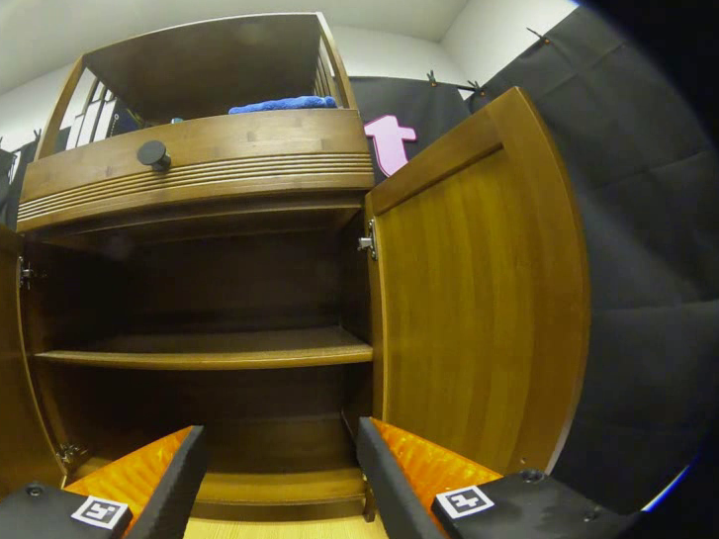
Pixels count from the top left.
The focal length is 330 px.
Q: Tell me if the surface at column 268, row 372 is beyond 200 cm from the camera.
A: No
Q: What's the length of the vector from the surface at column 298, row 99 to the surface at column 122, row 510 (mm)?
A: It's about 594 mm.
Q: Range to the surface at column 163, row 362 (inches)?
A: Maybe 14 in.
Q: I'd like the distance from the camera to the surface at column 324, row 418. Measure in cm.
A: Somewhere near 77 cm.
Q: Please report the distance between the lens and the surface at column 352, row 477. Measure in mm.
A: 487 mm, roughly.
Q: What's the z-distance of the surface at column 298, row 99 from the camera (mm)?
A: 469 mm from the camera.
